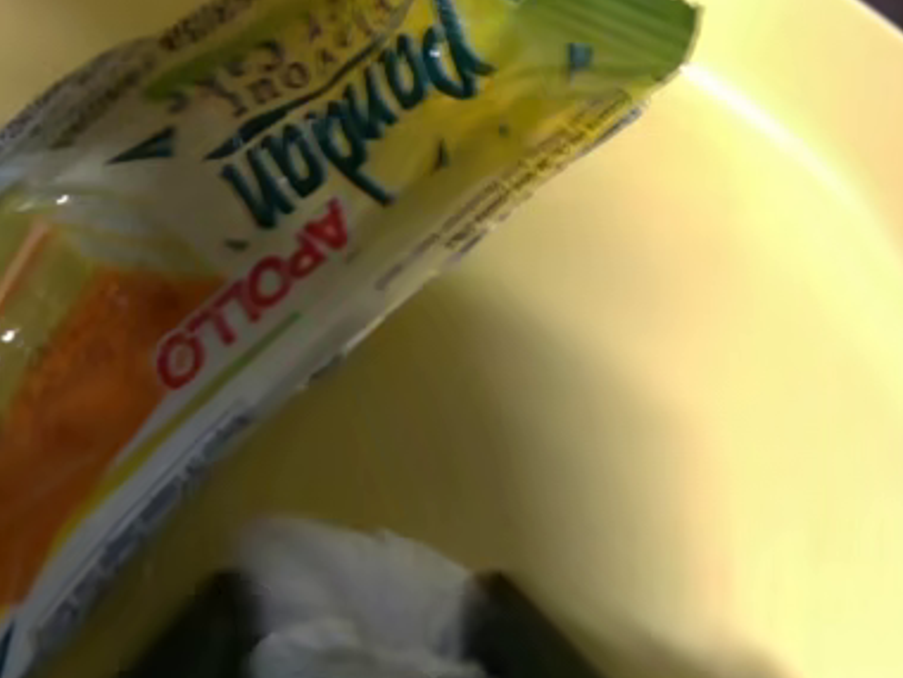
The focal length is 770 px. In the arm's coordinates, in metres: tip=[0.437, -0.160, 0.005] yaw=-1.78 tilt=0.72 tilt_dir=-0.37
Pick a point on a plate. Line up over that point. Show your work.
Plate: at (723, 410)
Where the gripper would land: (344, 612)
Error right in the image ≈ 0.060 m
Error up in the image ≈ 0.029 m
Image right, in the arm's axes = (cos(yaw), sin(yaw)) = (cos(-1.78), sin(-1.78)) = (-0.208, -0.978)
Image up, in the arm's axes = (-sin(yaw), cos(yaw)) = (0.978, -0.208)
Move = error right × image right + error up × image up = 0.060 × (-0.208, -0.978) + 0.029 × (0.978, -0.208) = (0.016, -0.065) m
Goal = tip + move = (0.437, -0.160) + (0.016, -0.065) = (0.453, -0.225) m
Distance to move = √(0.016² + (-0.065)²) = 0.067 m
Lined up to begin with (within 0.02 m)? 0.067 ≥ 0.02, so no
